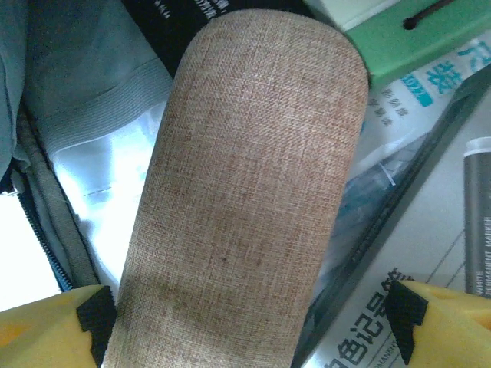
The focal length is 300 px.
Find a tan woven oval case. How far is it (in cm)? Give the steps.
Pixel: (245, 176)
Edges: (147, 176), (332, 227)
Size in pixels = sqrt((332 - 147)^2 + (227 - 176)^2) = 192 px
Actual size ≈ 6.0 cm
Distance = focal length * actual size / size in pixels = 300 * 6.0 / 192 = 9.4 cm
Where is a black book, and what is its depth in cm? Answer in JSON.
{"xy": [173, 27], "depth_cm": 12.4}
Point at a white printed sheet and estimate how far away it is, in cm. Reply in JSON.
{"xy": [430, 253], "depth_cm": 9.3}
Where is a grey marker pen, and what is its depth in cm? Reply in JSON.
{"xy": [479, 222], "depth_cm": 8.9}
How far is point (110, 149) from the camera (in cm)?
16.0
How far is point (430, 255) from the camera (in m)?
0.093
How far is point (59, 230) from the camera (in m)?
0.157
